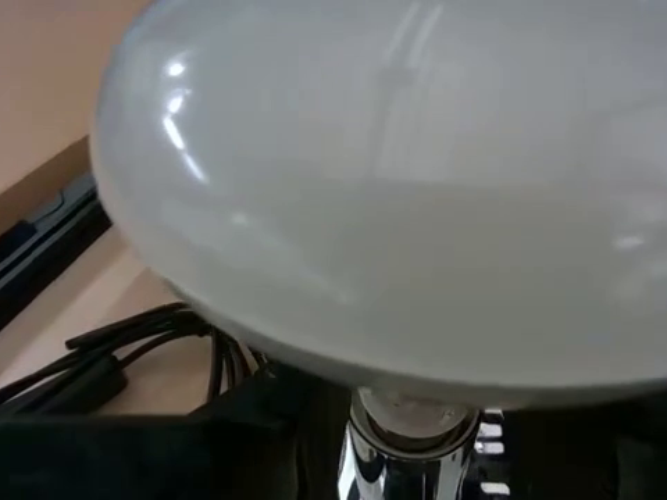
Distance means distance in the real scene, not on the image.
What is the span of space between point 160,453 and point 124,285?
26.6cm

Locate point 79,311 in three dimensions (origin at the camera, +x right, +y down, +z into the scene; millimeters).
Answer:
(-144, 35, 267)

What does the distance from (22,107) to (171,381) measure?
0.338m

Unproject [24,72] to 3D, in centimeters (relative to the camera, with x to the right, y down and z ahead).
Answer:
(-31.9, -18.3, 49.0)

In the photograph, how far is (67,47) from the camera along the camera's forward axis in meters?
0.539

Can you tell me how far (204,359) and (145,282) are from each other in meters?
0.070

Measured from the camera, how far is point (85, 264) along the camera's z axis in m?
0.296

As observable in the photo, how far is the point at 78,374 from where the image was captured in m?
0.228

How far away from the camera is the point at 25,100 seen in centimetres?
44.0

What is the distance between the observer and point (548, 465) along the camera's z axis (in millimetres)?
71

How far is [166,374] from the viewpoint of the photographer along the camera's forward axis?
23.9cm

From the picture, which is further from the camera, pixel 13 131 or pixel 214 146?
pixel 13 131

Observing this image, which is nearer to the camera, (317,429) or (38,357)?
(317,429)

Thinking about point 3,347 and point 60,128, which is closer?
point 3,347

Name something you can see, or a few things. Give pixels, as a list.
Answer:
- lightbulb (456, 195)
- silvery socket (410, 447)

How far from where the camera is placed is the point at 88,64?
0.494 meters

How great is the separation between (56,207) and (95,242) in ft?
0.154

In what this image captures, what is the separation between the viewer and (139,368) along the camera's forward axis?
0.791ft
